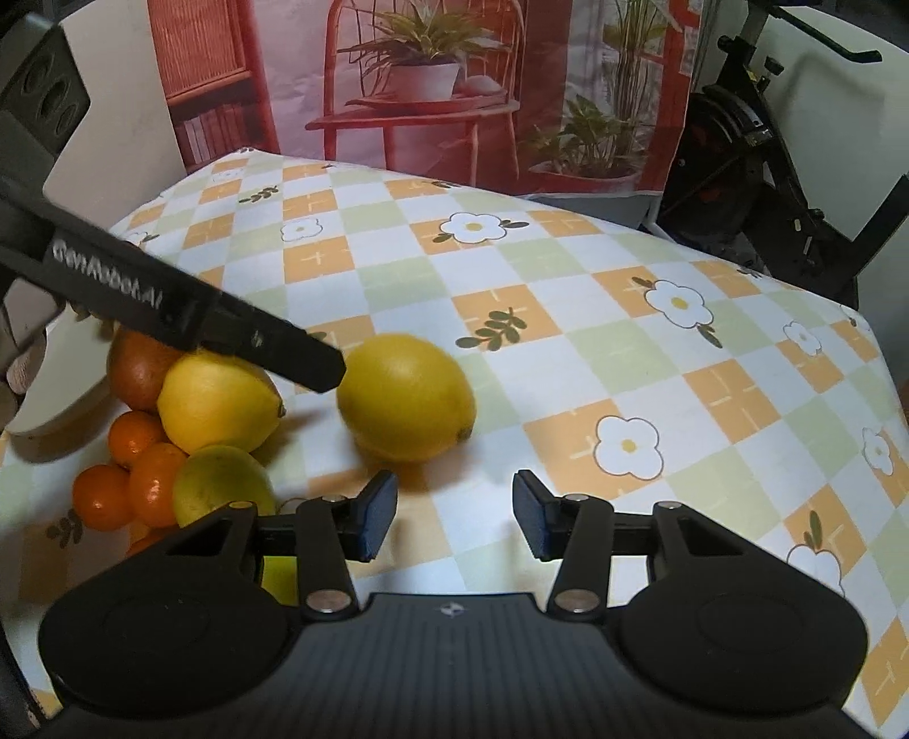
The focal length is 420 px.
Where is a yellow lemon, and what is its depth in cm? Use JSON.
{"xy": [405, 398], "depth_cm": 14.7}
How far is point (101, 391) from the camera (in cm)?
20.4
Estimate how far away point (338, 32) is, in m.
0.581
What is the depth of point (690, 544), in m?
0.075
